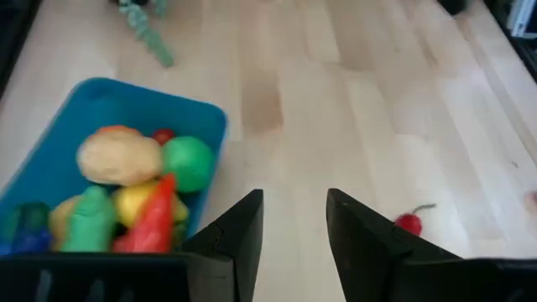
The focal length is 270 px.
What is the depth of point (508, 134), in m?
0.37
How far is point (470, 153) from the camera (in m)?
0.34
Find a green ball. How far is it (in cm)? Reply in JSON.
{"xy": [189, 163], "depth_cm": 22.5}
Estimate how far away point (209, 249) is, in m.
0.06
